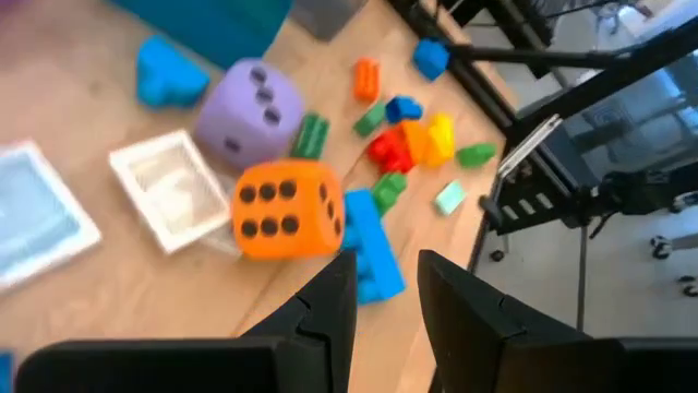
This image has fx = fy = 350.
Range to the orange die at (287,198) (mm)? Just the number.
284

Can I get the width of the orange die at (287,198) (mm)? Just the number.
98

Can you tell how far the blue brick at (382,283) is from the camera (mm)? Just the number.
380

